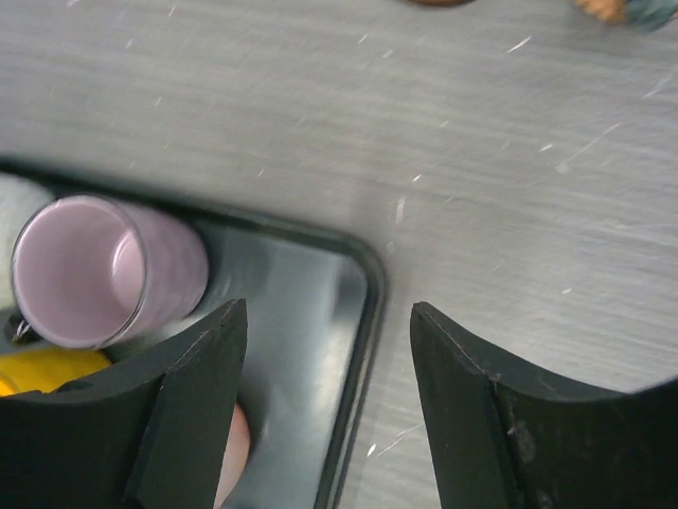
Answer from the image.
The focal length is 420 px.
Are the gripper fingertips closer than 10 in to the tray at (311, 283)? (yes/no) Yes
